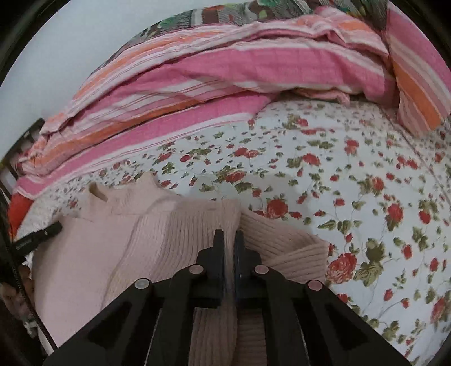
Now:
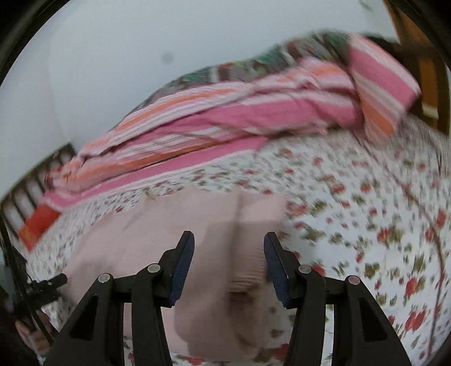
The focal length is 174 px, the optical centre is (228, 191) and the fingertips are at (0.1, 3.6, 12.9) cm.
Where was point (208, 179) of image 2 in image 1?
[178, 161]
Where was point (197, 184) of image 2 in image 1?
[161, 170]
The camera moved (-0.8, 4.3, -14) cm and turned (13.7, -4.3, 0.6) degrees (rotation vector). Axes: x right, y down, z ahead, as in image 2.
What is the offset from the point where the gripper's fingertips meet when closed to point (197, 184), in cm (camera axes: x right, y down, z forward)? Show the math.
Same point in image 1: (161, 170)
Lens distortion: small
With the camera's turn undone = (161, 170) rotated by (-13.7, 4.3, -0.6) degrees = (176, 212)
Disparity in y = 212 − 184 = 28 px
Pixels from centre = 212 − 191 = 21 px
Depth = (focal length × move down − pixels from centre × move ahead) / disparity = (174 × 4.3 − 21 × (-14)) / 28 = (748.2 − (-294)) / 28 = 1042.2 / 28 = 37.2 cm
Right of the camera ≈ -6.8 cm
Down from the camera ≈ -1.6 cm
Offset = (right, down, depth) − fingertips = (-6.8, -1.6, 37.2) − (0.1, 3.6, 12.9) = (-6.9, -5.2, 24.3) cm
Between the fingers? no
